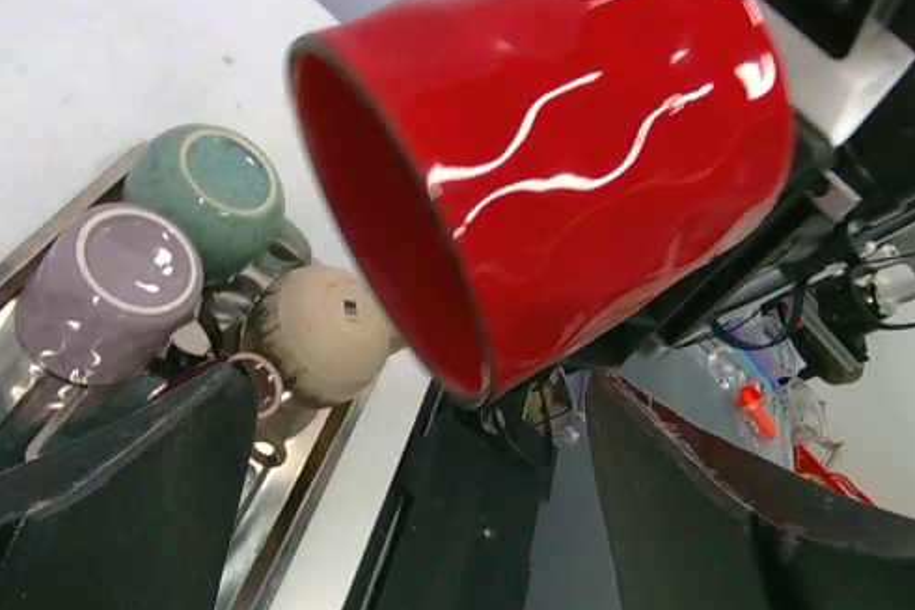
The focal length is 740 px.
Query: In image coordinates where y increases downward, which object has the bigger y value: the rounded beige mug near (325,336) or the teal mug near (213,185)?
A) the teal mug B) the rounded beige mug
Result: B)
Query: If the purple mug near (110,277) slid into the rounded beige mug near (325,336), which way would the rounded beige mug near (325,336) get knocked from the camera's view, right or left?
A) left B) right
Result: B)
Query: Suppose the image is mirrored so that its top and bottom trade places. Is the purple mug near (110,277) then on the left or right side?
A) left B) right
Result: A)
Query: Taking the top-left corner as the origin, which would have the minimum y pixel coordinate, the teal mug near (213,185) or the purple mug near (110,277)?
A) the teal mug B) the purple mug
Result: A)
